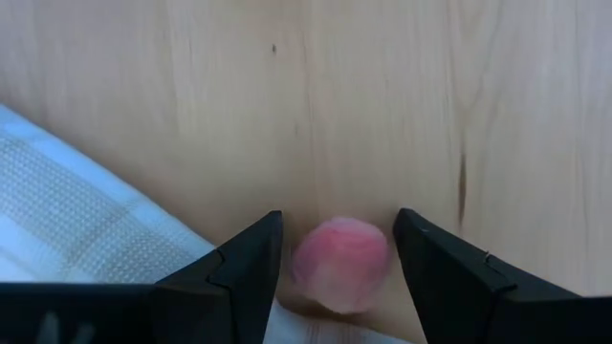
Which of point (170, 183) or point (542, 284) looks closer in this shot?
point (542, 284)

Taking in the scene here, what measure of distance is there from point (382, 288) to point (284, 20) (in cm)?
9.5

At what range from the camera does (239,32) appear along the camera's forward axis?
0.098m

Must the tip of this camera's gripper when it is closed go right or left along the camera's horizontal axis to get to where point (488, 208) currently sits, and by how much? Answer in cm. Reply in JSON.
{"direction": "right", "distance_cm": 5.1}

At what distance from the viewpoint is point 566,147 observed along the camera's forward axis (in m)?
0.102

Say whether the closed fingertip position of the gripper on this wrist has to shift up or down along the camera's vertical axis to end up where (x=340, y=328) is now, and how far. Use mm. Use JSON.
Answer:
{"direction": "down", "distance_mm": 34}

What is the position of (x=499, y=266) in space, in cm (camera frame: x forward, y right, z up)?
(6.7, 4.1, -2.0)

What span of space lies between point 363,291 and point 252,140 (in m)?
0.062

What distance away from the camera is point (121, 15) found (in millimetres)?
97

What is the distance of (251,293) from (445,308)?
4.6cm

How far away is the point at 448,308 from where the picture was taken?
0.071 m

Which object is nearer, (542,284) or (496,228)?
(542,284)

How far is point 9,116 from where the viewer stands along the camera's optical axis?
0.096m

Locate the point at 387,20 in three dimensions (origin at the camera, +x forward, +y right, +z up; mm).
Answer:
(99, 25, 49)

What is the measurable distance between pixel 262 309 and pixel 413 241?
0.151 ft

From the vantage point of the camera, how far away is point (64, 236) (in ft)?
0.298

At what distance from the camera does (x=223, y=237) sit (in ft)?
0.349

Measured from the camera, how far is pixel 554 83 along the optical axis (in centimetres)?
10.0

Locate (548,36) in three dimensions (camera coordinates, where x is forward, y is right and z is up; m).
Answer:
(0.099, 0.077, 0.045)

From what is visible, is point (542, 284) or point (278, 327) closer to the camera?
point (542, 284)

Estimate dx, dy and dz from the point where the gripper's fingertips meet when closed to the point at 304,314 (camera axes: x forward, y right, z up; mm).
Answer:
(0, -12, -31)

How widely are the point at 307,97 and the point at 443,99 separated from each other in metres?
0.045

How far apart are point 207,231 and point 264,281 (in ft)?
0.109

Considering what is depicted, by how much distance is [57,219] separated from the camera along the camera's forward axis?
91mm

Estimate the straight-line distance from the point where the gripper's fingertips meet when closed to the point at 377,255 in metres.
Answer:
0.017
